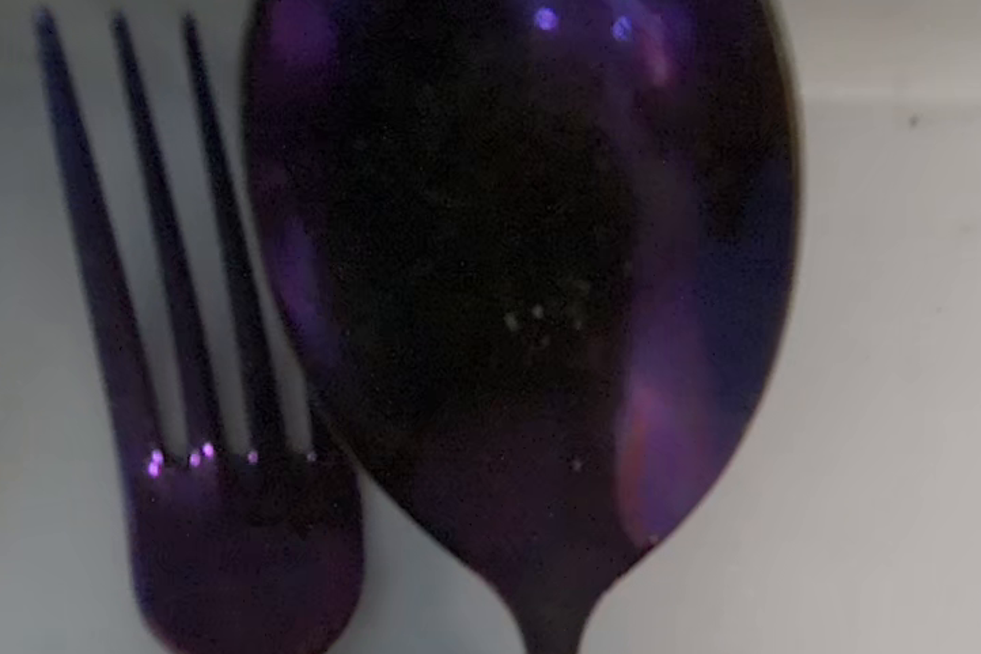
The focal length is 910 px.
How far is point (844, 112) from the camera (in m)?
0.094
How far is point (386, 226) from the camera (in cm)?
7.4
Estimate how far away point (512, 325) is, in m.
0.076
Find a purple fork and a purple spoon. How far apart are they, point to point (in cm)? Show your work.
Purple fork: at (239, 522), depth ≈ 9.5 cm
Purple spoon: at (420, 148), depth ≈ 7.2 cm
Offset in the image plane ≈ 3.9 cm
Depth offset = 9.5 − 7.2 = 2.3 cm
Distance = √(offset in the image plane² + depth offset²) = √(3.9² + 2.3²) = 4.5 cm
